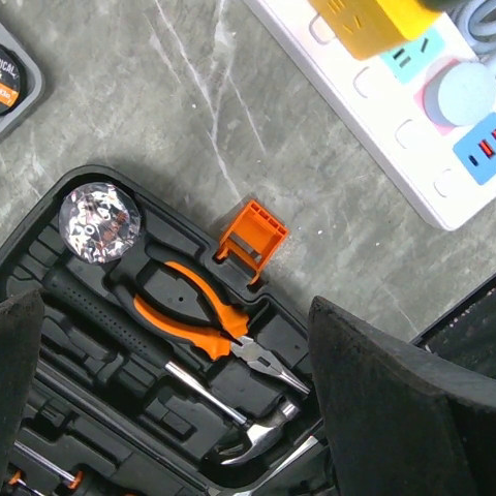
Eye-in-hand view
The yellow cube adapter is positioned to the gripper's right.
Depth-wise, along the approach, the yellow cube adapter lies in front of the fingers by 0.142 m.
